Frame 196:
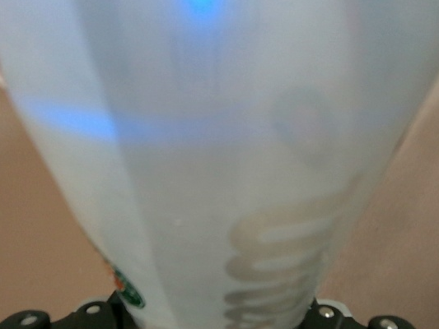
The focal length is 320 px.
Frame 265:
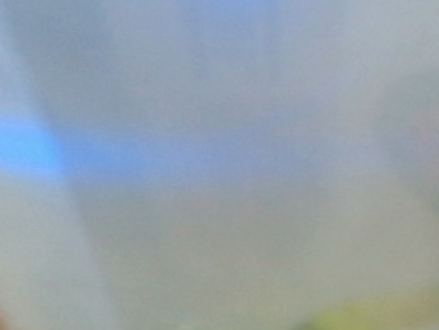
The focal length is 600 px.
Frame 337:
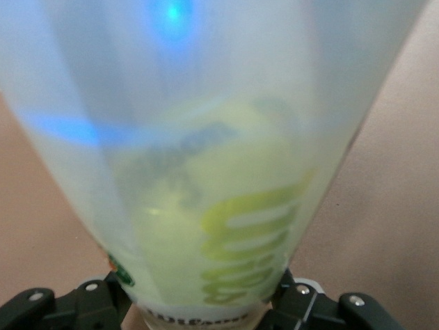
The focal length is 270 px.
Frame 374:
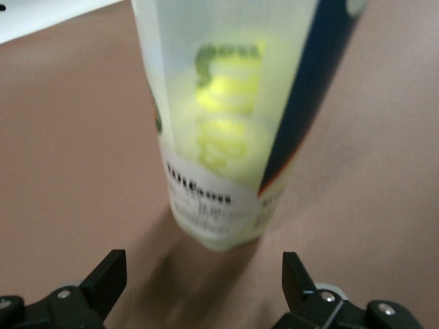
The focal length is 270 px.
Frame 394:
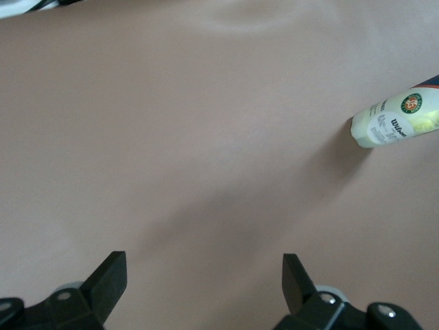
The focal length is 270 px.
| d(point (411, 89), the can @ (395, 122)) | 53 mm |
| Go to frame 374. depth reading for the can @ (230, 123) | 91 mm |
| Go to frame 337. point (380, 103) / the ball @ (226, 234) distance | 290 mm |
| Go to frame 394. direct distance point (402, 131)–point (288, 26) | 269 mm |
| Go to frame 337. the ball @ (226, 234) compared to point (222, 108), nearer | the ball @ (226, 234) |
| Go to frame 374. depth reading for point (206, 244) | 185 mm |
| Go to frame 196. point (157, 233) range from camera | 97 mm |
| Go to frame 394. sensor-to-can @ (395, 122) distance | 406 mm |
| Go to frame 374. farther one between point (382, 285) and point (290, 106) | point (382, 285) |
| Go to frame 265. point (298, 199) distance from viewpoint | 130 mm |
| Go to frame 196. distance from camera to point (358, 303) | 186 mm |
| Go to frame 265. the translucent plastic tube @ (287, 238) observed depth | 127 mm |
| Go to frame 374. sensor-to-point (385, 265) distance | 191 mm |
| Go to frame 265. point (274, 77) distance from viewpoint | 146 mm |
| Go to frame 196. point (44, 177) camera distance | 265 mm |
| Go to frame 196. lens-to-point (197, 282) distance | 100 mm |
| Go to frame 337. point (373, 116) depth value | 299 mm |
